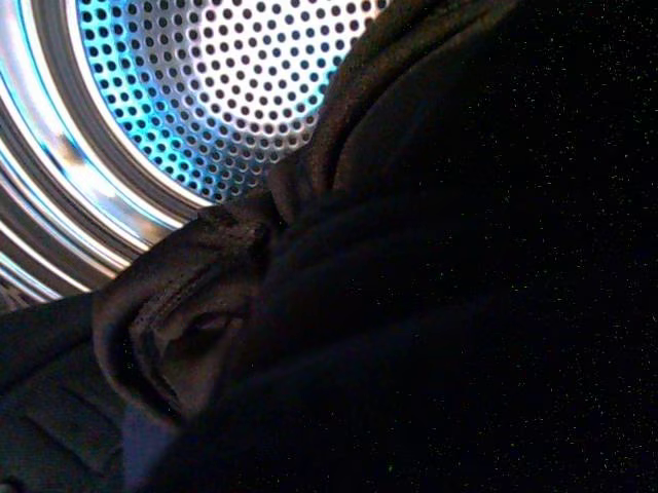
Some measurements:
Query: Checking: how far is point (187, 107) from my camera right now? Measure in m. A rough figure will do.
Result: It's about 0.39 meters away.
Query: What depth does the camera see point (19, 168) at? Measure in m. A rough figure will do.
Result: That's 0.39 meters.
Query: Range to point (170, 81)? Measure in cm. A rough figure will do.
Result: Roughly 38 centimeters from the viewpoint.
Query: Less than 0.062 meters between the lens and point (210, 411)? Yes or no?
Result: no
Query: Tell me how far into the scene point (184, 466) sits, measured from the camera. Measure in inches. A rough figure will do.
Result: I'd estimate 3 inches.
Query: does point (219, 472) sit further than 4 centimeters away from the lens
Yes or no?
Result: yes
